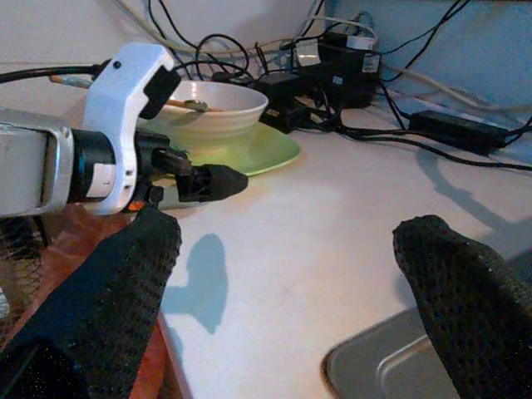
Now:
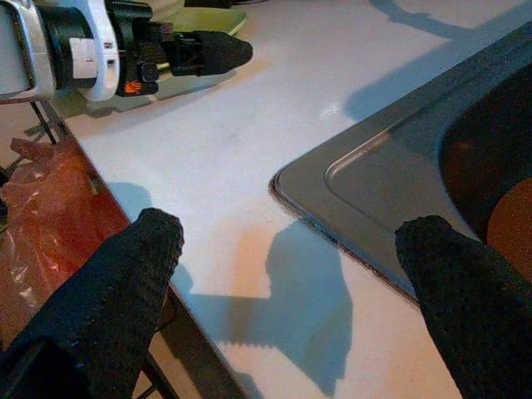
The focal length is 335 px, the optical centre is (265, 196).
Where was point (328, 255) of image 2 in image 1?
out of view
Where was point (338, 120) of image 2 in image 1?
[389, 302]
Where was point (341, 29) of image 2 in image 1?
[390, 188]
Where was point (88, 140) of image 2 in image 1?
hidden
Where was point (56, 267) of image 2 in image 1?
hidden
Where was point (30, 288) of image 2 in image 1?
hidden
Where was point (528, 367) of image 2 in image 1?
on the gripper
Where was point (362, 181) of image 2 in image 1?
[413, 390]
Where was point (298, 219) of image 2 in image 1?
out of view
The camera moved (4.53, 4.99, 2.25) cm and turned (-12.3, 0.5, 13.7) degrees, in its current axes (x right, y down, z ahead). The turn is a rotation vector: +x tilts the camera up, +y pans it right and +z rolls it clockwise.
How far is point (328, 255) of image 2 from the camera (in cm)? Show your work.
In image 1: out of view, so can't triangulate
Depth by eye ≈ 14.5 cm
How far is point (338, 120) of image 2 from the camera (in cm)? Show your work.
In image 1: (389, 302)
Lens distortion: small
Corrected for the turn = (389, 302) rotated by (12.3, -0.5, -13.7) degrees = (394, 197)
Shift in y = 197 − 120 = 77 px
Pixels from centre = 197 − 196 = 1 px
Depth = (focal length × move down − pixels from centre × move ahead) / shift = (335 × 4.99 − 1 × 2.25) / 77 = (1671.65 − 2.25) / 77 = 1669.4 / 77 = 21.7 cm
